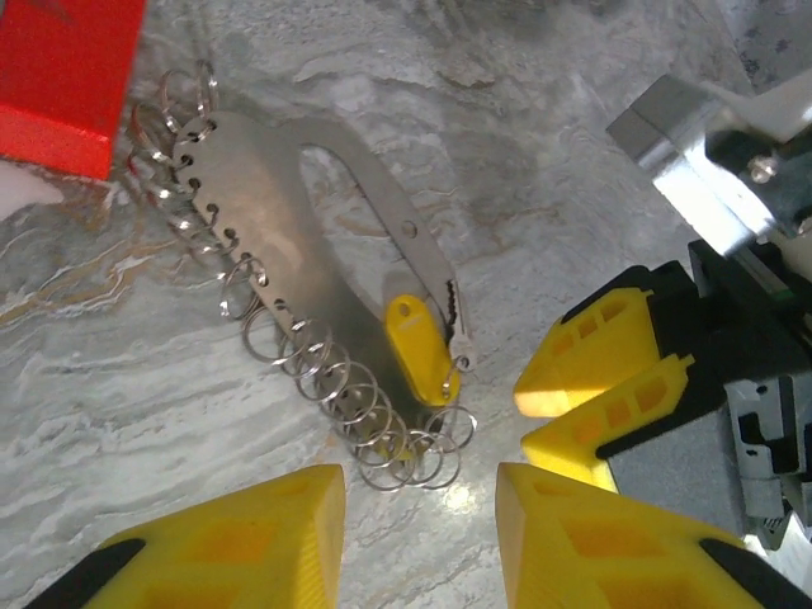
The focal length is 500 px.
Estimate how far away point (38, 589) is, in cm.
13.2
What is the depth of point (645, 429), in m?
0.140
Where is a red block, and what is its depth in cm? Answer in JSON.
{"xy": [66, 50], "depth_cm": 13.2}
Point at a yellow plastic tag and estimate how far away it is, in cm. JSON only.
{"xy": [412, 330], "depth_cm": 20.7}
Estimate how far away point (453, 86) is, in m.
0.253
